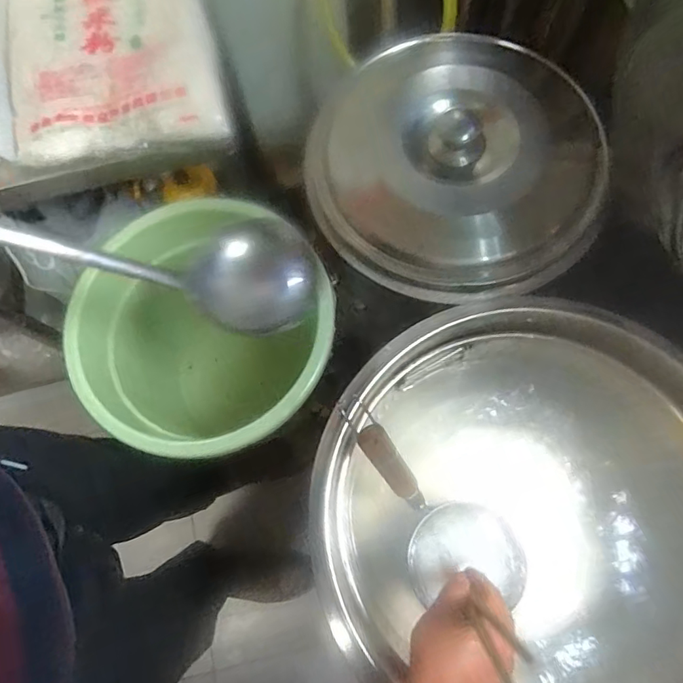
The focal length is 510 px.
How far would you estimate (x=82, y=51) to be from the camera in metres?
0.622

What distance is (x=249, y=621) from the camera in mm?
1198

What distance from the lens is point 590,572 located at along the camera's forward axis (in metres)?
0.613

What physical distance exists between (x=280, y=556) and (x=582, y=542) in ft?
2.292

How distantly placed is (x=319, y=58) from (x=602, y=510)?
0.920 m

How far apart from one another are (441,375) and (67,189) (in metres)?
0.573

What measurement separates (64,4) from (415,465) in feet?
2.489

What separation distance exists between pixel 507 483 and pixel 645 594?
0.188 m

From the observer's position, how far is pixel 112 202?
2.863 feet

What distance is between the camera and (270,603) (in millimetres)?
1204

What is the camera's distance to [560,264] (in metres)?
0.637

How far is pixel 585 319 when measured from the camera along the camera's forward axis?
547mm

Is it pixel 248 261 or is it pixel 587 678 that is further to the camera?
pixel 587 678

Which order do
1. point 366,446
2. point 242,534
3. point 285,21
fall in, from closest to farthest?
point 366,446, point 285,21, point 242,534

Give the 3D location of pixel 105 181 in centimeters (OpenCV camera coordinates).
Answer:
(-30.7, -20.9, 66.8)

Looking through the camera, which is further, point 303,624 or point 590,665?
point 303,624

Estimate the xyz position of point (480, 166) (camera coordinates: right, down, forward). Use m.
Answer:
(0.168, -0.212, 0.620)

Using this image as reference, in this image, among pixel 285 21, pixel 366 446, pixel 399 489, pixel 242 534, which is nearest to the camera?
pixel 366 446

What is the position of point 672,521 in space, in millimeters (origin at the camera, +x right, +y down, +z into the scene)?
(378, 206, 587)

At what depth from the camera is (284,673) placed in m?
1.171

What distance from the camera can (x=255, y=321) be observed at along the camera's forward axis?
1.639ft

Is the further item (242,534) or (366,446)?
(242,534)

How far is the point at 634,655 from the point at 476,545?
191mm
